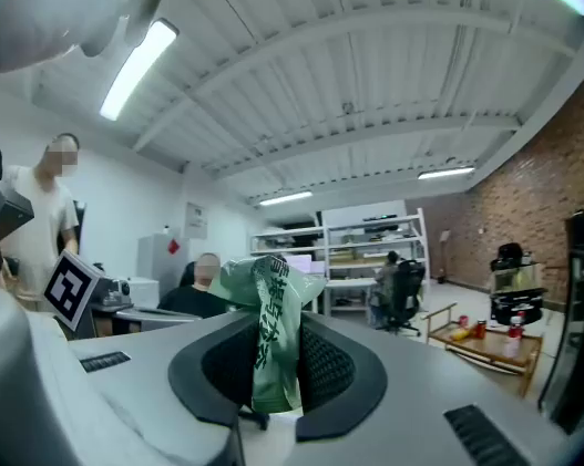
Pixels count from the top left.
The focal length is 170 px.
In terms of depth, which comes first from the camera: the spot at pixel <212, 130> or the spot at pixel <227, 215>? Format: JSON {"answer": "spot at pixel <212, 130>"}
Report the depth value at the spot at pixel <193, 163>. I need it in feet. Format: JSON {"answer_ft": 11.8}
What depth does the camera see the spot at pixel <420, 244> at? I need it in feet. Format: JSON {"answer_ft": 14.1}
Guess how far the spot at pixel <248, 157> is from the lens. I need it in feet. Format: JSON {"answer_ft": 12.5}
